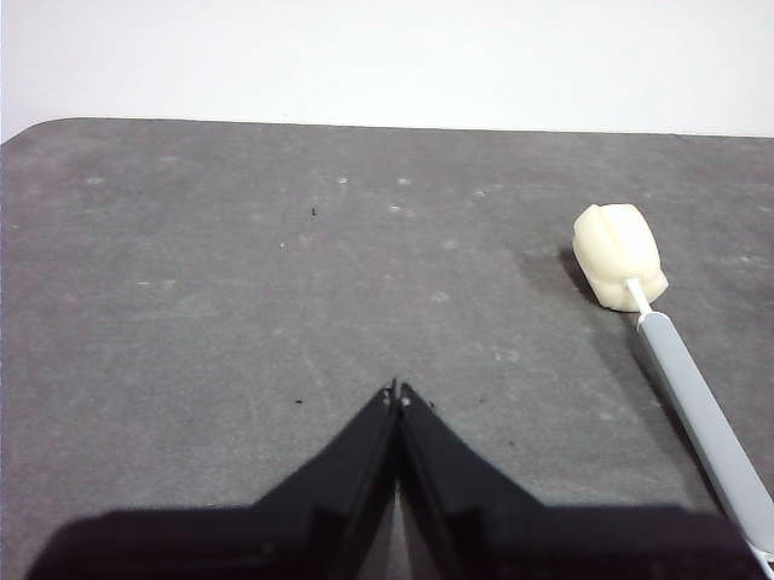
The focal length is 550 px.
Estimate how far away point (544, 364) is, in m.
0.331
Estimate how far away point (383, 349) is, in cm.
33.3
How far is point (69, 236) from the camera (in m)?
0.428
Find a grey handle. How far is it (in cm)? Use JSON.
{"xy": [743, 494], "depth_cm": 24.5}
